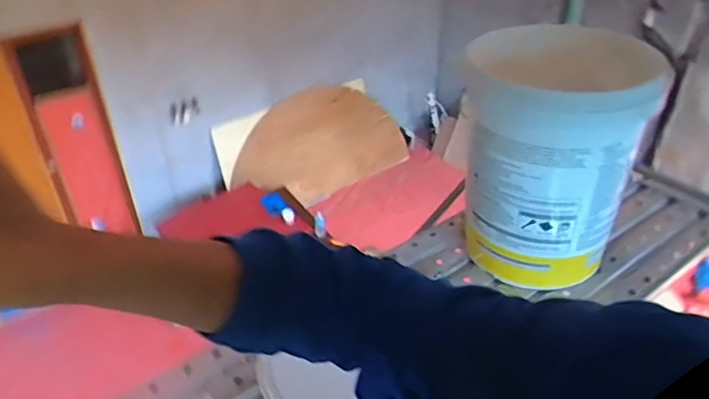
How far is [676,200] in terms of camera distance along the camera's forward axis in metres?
1.273

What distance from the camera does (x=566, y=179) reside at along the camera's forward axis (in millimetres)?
892

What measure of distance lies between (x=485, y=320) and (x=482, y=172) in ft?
2.092

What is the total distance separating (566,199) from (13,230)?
0.836 meters

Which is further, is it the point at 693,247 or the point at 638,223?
the point at 638,223

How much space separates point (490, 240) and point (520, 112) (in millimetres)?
268

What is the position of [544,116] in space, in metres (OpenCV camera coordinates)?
(0.270, -0.118, 0.827)

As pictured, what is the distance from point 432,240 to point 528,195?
262mm

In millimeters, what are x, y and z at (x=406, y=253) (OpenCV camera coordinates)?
(101, 105, 1133)

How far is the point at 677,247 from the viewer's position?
1.100m

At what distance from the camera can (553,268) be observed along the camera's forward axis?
39.61 inches

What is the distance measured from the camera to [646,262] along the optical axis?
42.30 inches

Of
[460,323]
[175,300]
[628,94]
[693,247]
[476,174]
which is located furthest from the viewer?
[693,247]

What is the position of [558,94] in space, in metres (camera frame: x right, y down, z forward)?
(0.278, -0.143, 0.793)

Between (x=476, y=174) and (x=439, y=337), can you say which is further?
(x=476, y=174)

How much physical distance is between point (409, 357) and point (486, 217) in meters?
0.661

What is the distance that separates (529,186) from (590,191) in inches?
3.62

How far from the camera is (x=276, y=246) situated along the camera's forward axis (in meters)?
0.377

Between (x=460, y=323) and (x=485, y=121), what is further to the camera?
(x=485, y=121)

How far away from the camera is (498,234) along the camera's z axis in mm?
998

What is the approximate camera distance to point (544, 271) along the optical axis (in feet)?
3.323

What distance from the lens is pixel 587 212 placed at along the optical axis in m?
0.933

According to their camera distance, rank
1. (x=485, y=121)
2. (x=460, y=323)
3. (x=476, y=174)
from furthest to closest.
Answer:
(x=476, y=174) > (x=485, y=121) > (x=460, y=323)
